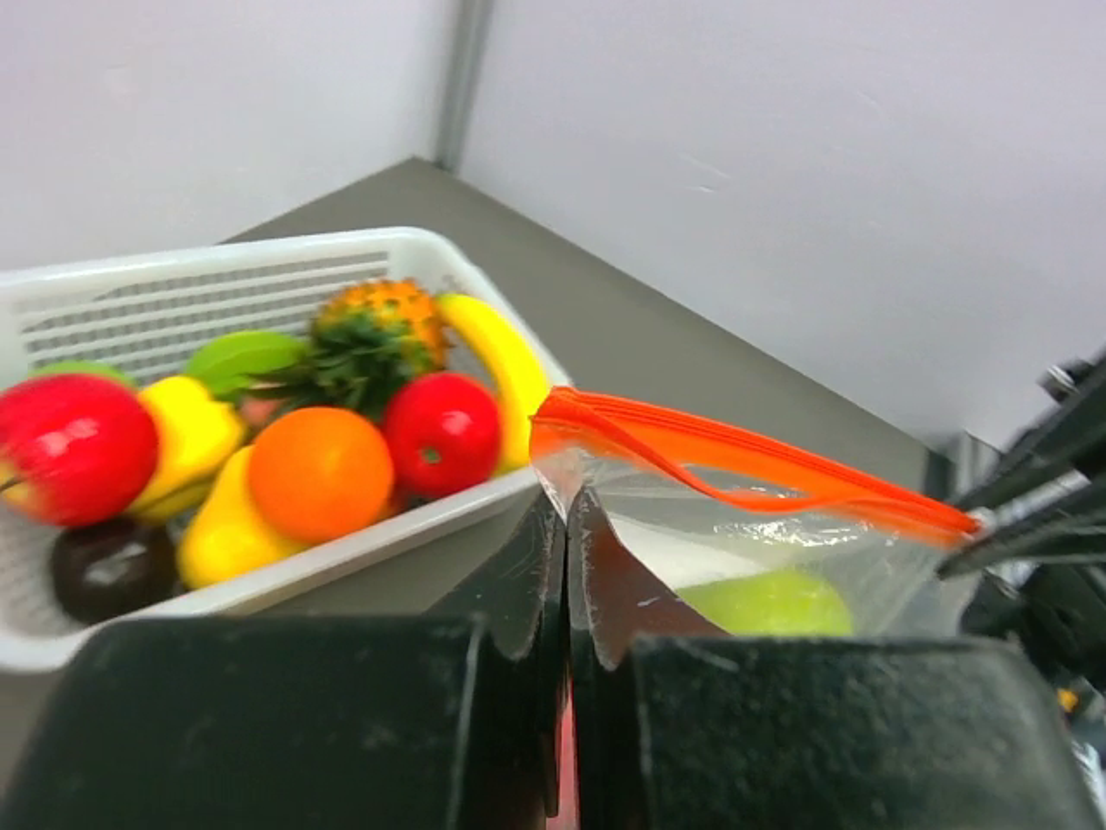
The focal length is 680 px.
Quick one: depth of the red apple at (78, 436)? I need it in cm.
Roughly 32.8 centimetres.
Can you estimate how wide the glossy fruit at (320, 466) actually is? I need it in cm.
Roughly 7.2 centimetres.
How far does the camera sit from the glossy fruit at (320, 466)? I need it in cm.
Roughly 34.8 centimetres.
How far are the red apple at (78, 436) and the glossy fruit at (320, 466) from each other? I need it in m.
Roughly 0.116 metres.
